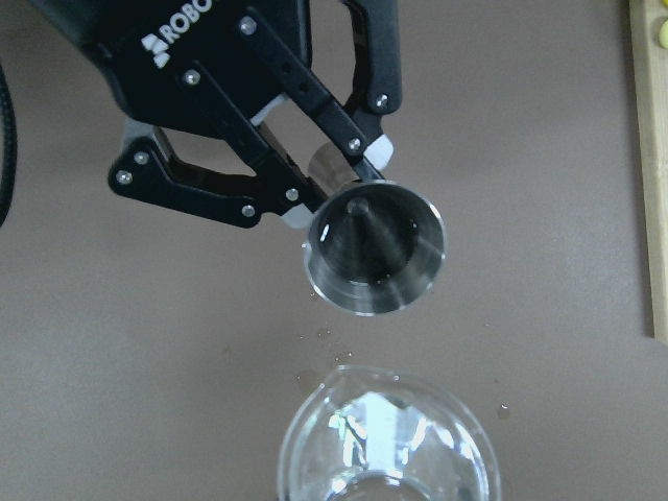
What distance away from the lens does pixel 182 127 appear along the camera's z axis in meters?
0.175

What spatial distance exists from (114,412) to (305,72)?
342 millimetres

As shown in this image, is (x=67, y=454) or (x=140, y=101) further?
(x=67, y=454)

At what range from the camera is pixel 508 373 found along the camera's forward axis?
40.5 cm

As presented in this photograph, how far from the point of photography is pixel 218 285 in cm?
38.0

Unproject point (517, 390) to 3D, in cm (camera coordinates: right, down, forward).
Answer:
(15.4, 12.0, 40.8)

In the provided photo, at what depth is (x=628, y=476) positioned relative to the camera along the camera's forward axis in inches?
16.83

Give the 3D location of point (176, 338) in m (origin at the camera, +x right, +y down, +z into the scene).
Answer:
(-0.126, 0.071, 0.385)

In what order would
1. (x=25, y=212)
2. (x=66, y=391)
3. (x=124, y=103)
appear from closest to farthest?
(x=124, y=103) < (x=25, y=212) < (x=66, y=391)

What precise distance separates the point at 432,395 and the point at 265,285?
0.167 meters

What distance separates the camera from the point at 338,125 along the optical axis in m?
0.179

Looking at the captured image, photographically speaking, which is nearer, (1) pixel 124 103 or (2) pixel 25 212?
(1) pixel 124 103

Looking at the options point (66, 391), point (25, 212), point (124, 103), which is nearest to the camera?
point (124, 103)

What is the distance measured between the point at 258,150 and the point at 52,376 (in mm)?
318

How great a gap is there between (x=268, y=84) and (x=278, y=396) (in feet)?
0.956

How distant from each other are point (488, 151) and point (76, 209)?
1.041 ft

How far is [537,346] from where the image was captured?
40.2 centimetres

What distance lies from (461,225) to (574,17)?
0.575ft

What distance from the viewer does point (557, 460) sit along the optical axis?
1.382 feet

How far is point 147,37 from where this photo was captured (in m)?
0.156

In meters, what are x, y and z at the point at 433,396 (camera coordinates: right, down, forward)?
(0.082, 0.123, 0.404)

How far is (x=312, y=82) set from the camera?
16.8cm

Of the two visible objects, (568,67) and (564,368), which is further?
(564,368)
